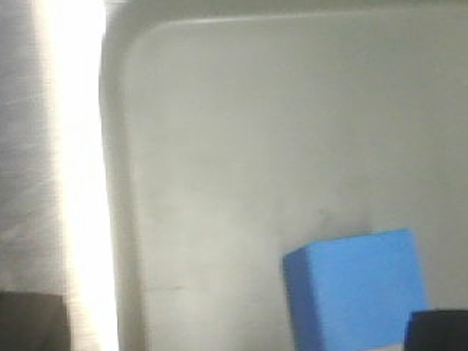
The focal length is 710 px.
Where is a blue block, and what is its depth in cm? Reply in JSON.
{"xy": [358, 290], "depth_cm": 22.5}
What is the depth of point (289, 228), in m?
0.26
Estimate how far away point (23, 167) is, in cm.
25.5
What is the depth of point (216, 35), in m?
0.28
